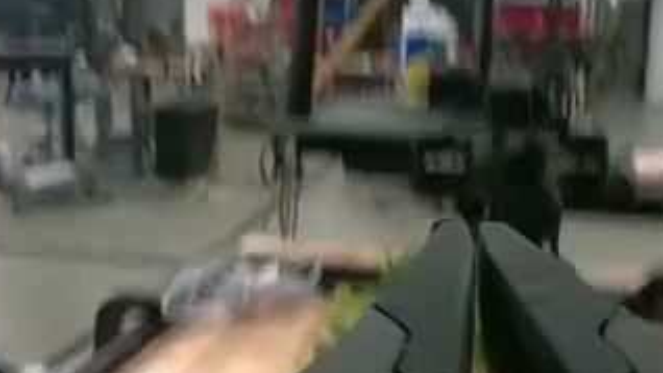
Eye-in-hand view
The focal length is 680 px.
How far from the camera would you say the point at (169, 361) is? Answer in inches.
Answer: roughly 28.6 in
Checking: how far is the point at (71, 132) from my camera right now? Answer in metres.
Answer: roughly 4.781 m
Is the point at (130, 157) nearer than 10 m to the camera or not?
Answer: yes
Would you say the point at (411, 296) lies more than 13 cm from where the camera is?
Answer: no
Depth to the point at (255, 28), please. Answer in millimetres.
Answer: roughly 4793 mm
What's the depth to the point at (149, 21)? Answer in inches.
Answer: roughly 192.6 in
